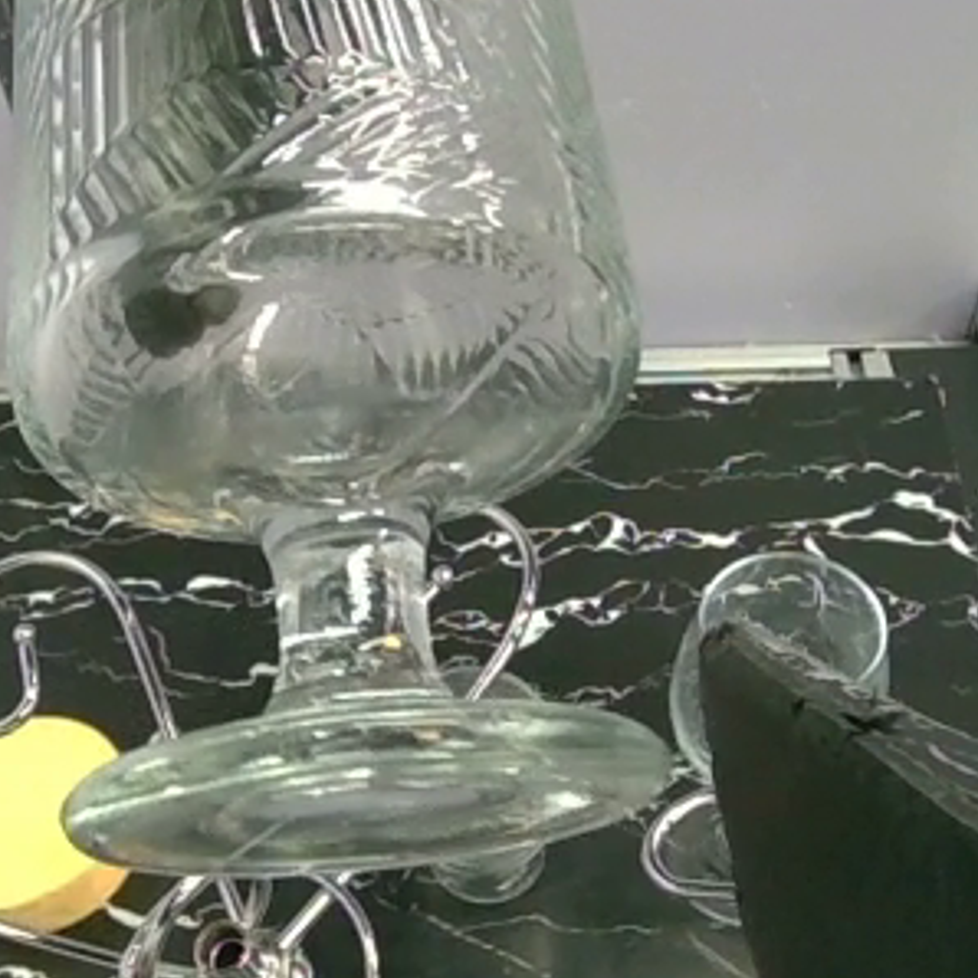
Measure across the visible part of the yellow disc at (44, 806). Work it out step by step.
Real size ~ 10.0 cm
Opposite edges: (12, 920), (69, 721)
Size in pixels = sqrt((69 - 12)**2 + (920 - 721)**2) = 207 px
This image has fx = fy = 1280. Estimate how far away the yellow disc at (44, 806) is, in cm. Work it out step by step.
Distance = focal length * real size / size in pixels = 1280 * 10.0 / 207 = 61.8 cm
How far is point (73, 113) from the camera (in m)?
0.129
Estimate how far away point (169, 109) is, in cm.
12.2
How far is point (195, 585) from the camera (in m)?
0.748
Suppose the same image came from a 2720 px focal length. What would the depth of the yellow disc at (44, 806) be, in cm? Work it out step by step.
Distance = focal length * real size / size in pixels = 2720 * 10.0 / 207 = 131.4 cm
